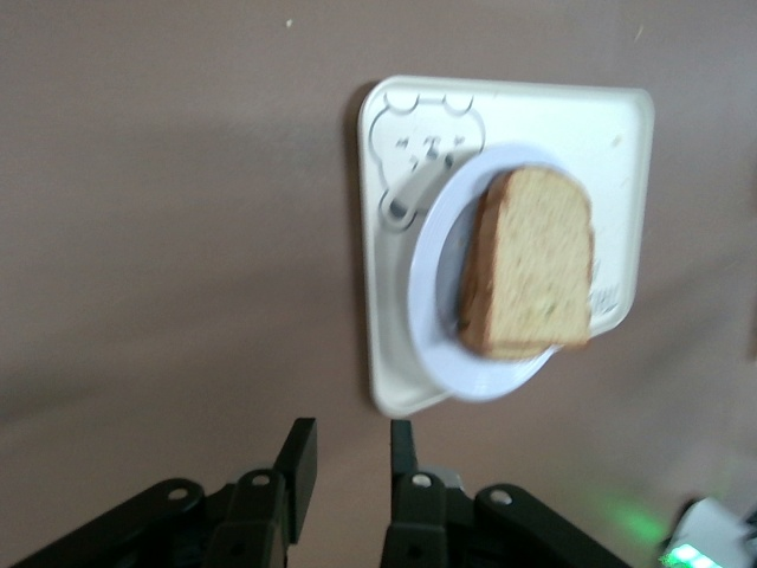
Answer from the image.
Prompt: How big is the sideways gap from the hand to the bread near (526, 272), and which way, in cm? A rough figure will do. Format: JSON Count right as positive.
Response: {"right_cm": 12}

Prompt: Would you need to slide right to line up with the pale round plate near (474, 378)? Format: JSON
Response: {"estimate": true}

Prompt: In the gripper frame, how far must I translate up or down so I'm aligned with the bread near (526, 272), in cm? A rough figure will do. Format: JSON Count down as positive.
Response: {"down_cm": -6}

